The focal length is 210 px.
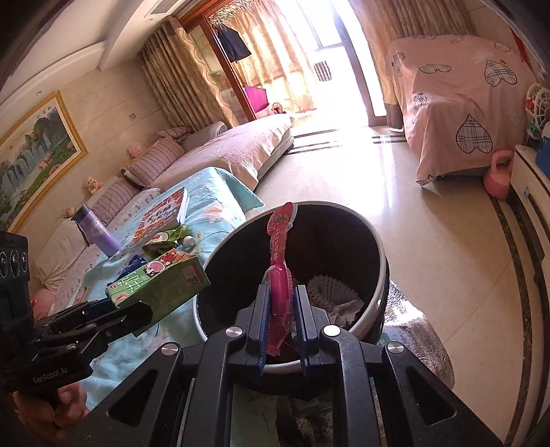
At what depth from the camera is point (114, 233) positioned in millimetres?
724

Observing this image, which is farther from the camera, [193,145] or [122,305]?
[193,145]

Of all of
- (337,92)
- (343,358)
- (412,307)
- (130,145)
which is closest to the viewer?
(343,358)

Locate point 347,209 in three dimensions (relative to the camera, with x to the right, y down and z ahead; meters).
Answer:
(0.076, -0.029, 0.229)

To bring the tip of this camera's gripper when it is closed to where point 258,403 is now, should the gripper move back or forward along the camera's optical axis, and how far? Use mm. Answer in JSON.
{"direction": "forward", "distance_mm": 39}

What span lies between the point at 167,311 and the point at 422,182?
3.757 ft

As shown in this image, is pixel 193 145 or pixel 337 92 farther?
pixel 337 92

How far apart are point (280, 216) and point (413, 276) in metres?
0.68

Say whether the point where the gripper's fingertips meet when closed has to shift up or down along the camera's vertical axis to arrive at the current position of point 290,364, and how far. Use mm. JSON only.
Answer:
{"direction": "down", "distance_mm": 53}

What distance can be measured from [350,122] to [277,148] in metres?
1.07

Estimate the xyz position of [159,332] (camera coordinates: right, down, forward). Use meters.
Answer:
(-0.164, 0.132, 0.235)

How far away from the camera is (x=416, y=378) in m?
0.05

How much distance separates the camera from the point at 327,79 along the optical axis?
2600mm

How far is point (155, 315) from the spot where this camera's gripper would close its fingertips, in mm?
102

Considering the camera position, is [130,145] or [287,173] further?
[130,145]

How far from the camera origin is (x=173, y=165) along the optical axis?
1994 millimetres

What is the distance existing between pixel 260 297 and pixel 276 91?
3.90m

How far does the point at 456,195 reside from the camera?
772 millimetres

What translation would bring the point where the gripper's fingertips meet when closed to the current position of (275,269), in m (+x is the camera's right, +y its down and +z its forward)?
(-0.003, -0.016, 0.002)

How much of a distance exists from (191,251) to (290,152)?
6.101 ft

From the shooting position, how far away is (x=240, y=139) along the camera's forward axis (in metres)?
1.46

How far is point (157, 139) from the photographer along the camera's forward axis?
2321 millimetres

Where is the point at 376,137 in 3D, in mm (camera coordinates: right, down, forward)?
(852, -870, 1576)

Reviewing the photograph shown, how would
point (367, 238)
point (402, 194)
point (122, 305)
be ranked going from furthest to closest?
point (402, 194) > point (367, 238) > point (122, 305)

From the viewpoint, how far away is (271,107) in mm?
3019

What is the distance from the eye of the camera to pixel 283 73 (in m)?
2.77

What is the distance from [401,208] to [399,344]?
1.00m
